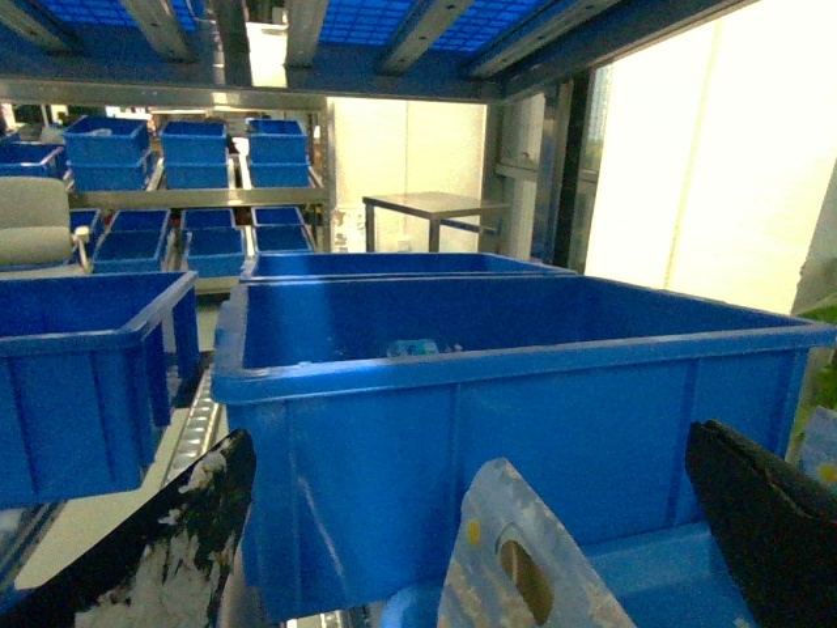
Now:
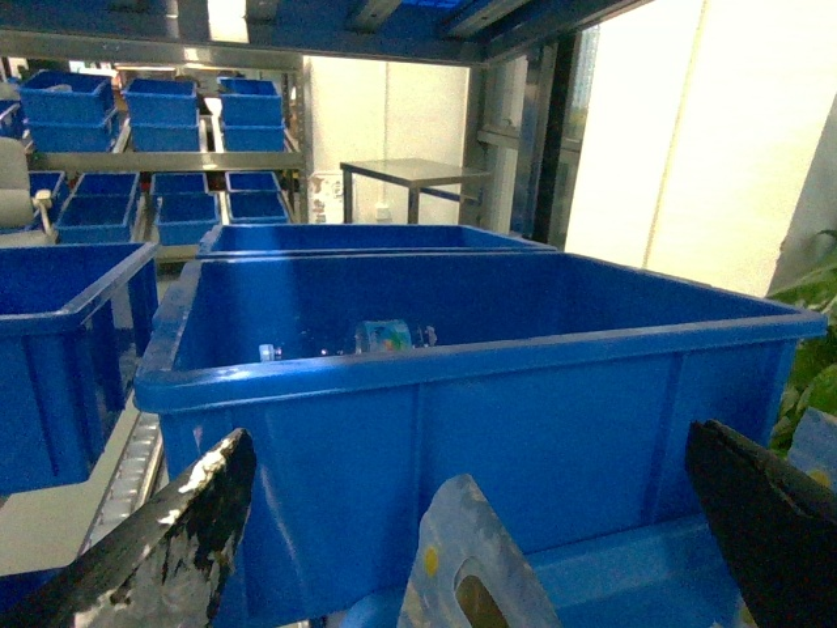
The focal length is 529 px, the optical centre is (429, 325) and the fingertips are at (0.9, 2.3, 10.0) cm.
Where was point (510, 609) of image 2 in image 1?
[546, 560]
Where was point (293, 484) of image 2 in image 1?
[341, 475]
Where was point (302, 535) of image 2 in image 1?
[347, 525]
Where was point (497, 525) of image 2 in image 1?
[532, 495]
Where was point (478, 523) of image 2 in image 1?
[515, 496]
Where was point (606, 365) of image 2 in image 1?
[625, 370]
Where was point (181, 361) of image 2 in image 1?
[247, 362]
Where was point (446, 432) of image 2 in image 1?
[479, 431]
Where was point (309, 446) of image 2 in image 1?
[357, 440]
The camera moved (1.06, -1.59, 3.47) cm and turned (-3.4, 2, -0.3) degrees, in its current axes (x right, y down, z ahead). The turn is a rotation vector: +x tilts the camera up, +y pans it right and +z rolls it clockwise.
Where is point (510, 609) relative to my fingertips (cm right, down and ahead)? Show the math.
Match in image 1: (546, 560)
Lens distortion: small
With the camera's turn undone = (546, 560) rotated by (3.4, -2, 0.3) degrees = (523, 522)
Disparity in y = 522 - 609 = -87 px
Pixels from centre = 522 - 325 = 197 px
Depth = (focal length × move down - pixels from centre × move ahead) / disparity = (529 × (-1.59) - 197 × 3.47) / (-87) = (-841.11 - 683.59) / (-87) = -1524.7 / (-87) = 17.5 cm
Right of the camera = (x - centre x) × depth / focal length = (510 - 429) × 17.5 / 529 = 2.7 cm
Down from the camera = (y - centre y) × depth / focal length = (609 - 325) × 17.5 / 529 = 9.4 cm
Offset = (right, down, depth) - fingertips = (2.7, 9.4, 17.5) - (0.9, 2.3, 10.0) = (1.8, 7.1, 7.5) cm
If I closed now, would that point be between the fingertips? no
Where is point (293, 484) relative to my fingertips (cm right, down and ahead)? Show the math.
Match in image 1: (341, 475)
Lens distortion: small
With the camera's turn undone = (341, 475) rotated by (3.4, -2, 0.3) degrees = (323, 442)
Disparity in y = 442 - 484 = -42 px
Pixels from centre = 442 - 325 = 117 px
Depth = (focal length × move down - pixels from centre × move ahead) / disparity = (529 × (-1.59) - 117 × 3.47) / (-42) = (-841.11 - 405.99) / (-42) = -1247.1 / (-42) = 29.7 cm
Right of the camera = (x - centre x) × depth / focal length = (293 - 429) × 29.7 / 529 = -7.6 cm
Down from the camera = (y - centre y) × depth / focal length = (484 - 325) × 29.7 / 529 = 8.9 cm
Offset = (right, down, depth) - fingertips = (-7.6, 8.9, 29.7) - (0.9, 2.3, 10.0) = (-8.5, 6.6, 19.7) cm
If I closed now, would that point be between the fingertips? no
